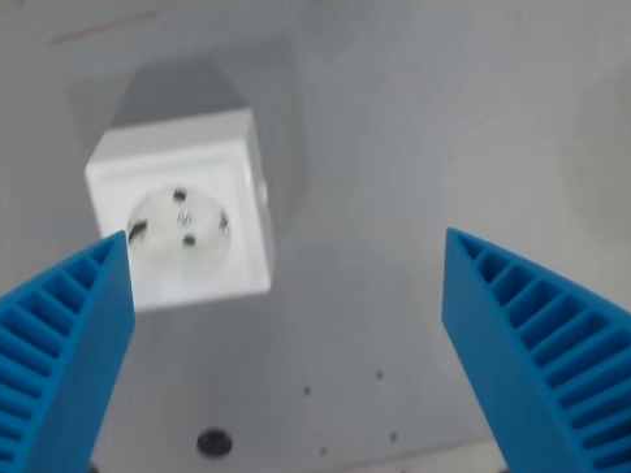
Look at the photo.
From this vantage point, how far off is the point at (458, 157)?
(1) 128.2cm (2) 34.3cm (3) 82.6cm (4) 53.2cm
2
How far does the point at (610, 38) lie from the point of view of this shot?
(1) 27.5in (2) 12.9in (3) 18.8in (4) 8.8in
2
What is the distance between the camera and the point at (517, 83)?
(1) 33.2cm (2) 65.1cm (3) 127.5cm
1
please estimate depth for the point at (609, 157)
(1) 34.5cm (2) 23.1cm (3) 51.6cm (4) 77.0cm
1
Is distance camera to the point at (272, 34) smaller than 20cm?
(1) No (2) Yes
1
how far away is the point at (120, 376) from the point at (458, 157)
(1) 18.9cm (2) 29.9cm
1
